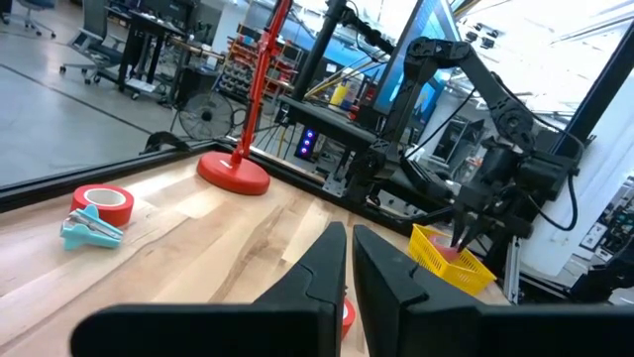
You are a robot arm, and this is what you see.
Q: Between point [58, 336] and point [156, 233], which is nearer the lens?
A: point [58, 336]
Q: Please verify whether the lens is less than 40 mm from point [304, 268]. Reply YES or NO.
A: NO
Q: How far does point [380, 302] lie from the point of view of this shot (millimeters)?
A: 73
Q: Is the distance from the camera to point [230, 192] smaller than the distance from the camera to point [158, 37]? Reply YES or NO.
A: YES
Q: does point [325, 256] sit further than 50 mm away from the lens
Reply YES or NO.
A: YES
